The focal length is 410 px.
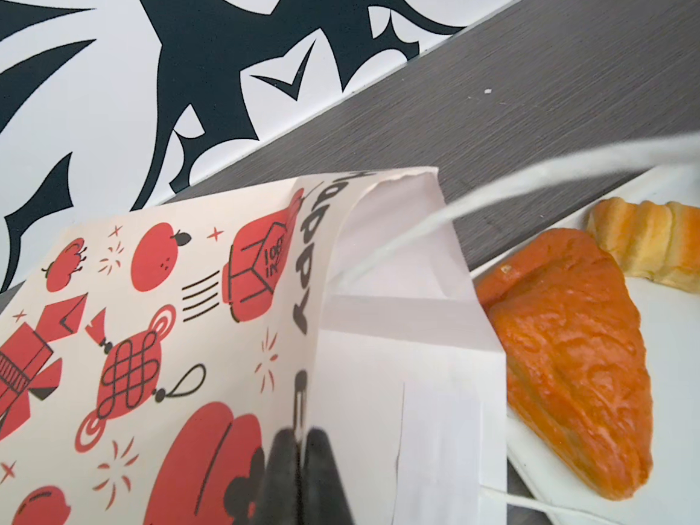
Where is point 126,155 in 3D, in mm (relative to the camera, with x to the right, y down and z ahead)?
(-244, -109, 405)

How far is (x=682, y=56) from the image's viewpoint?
0.41m

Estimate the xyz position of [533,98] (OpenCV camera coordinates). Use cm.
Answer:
(17.9, -15.4, 41.7)

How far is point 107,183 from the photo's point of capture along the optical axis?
1.347 feet

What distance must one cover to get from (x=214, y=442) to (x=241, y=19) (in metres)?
0.40

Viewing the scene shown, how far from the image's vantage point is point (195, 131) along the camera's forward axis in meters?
0.43

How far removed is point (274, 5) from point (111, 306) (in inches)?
13.62

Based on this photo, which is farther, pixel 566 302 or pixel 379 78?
pixel 379 78

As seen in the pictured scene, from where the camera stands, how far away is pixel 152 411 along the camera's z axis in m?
0.15

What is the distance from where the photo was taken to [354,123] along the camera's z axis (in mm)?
445

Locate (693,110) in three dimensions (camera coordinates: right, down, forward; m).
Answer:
(0.286, -0.122, 0.373)

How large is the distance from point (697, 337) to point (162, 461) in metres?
0.30

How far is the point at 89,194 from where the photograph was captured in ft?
1.34

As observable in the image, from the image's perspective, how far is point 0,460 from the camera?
168 millimetres

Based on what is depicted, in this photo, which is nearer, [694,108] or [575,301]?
[575,301]

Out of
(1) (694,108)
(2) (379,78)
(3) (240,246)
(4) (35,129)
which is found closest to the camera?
(3) (240,246)

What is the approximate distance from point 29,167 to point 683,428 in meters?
0.54

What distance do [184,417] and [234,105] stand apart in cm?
37.8

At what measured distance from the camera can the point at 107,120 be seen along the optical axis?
37.4 cm

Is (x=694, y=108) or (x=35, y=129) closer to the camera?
(x=35, y=129)

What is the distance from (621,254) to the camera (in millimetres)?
292

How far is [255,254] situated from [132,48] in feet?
1.02

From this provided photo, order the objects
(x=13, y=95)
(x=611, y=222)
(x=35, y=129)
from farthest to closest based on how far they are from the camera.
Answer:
(x=35, y=129) → (x=13, y=95) → (x=611, y=222)
